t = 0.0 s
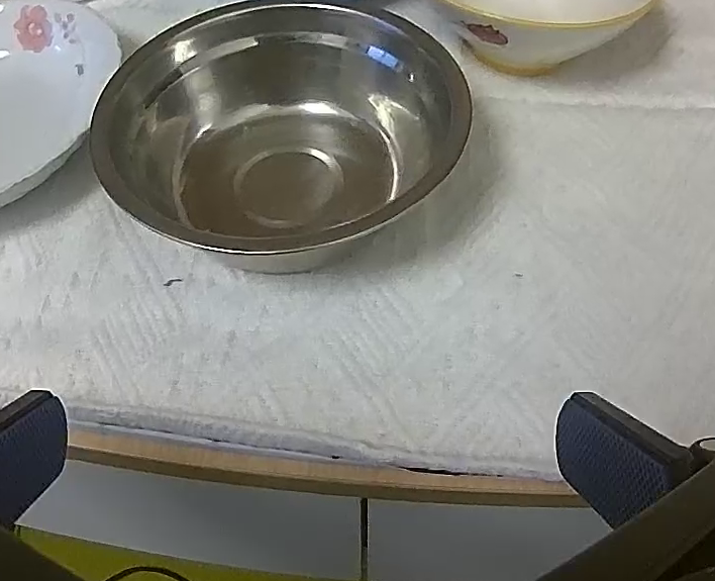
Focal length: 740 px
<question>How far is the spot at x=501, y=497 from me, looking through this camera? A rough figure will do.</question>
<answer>Approx. 29 centimeters.</answer>
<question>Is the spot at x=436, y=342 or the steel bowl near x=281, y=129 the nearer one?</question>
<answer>The spot at x=436, y=342.</answer>
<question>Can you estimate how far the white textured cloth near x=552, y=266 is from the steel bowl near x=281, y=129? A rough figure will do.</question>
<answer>Approx. 16 centimeters.</answer>
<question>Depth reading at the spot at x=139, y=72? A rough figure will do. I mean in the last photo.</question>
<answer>Approx. 35 centimeters.</answer>
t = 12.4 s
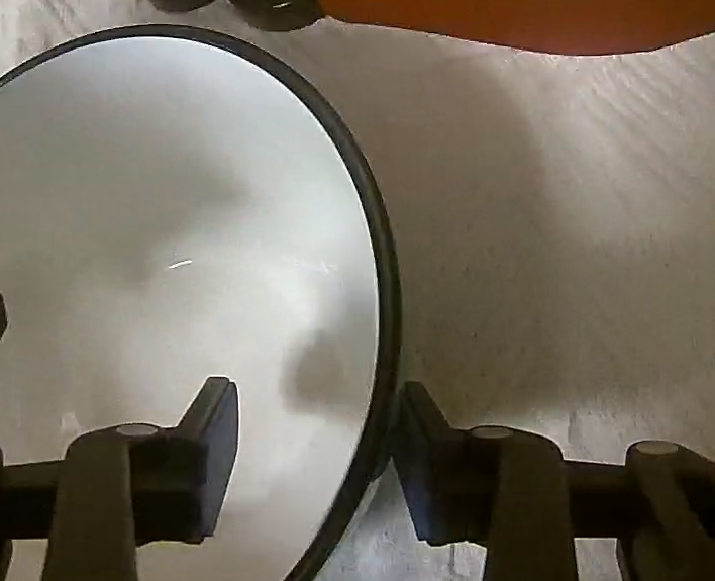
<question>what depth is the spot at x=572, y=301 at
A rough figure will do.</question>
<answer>Approx. 19 centimeters.</answer>
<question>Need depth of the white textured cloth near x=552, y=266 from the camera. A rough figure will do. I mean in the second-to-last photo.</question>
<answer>Approx. 35 centimeters.</answer>
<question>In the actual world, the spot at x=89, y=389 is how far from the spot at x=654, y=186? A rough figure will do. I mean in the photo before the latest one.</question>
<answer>Approx. 30 centimeters.</answer>
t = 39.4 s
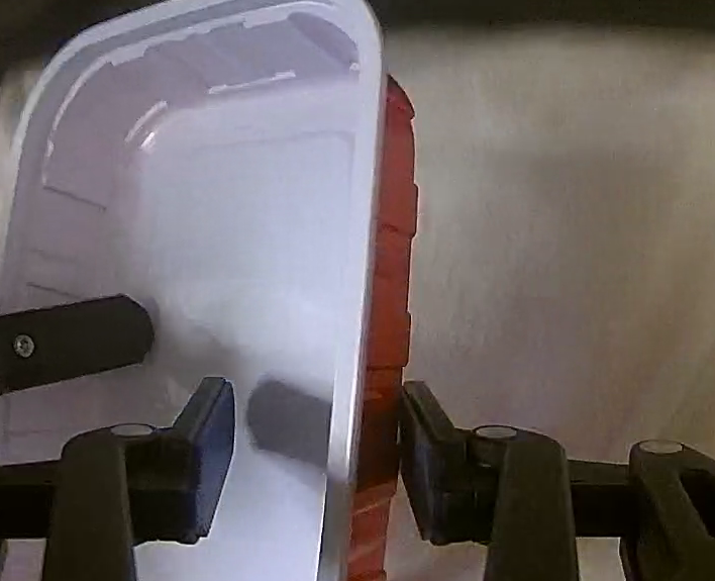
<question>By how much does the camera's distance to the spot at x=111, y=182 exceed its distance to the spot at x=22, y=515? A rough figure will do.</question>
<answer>Approx. 11 centimeters.</answer>
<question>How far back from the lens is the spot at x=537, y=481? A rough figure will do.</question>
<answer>Approx. 8 centimeters.</answer>
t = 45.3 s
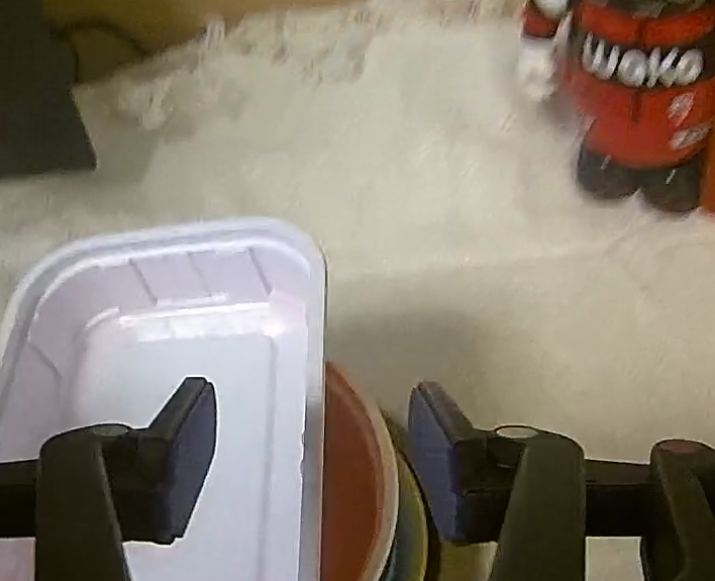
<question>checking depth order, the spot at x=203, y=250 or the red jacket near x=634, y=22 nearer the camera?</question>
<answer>The spot at x=203, y=250.</answer>
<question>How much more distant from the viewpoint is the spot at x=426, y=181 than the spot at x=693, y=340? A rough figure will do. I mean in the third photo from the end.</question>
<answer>Approx. 3 centimeters.</answer>
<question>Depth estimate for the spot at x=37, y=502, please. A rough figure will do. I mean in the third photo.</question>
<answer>Approx. 8 centimeters.</answer>
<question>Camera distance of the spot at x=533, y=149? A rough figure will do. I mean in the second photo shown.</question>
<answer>Approx. 20 centimeters.</answer>
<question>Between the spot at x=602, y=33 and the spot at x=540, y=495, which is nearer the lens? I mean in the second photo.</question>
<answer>The spot at x=540, y=495.</answer>
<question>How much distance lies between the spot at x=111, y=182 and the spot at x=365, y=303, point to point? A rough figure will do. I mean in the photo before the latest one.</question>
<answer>Approx. 10 centimeters.</answer>
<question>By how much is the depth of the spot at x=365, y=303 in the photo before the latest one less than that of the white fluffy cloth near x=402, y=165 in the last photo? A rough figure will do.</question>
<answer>36 centimeters.</answer>
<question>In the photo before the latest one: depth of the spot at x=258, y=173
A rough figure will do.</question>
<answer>Approx. 17 centimeters.</answer>
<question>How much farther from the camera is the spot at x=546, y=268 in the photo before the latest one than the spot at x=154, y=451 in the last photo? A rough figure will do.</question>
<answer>25 centimeters.</answer>
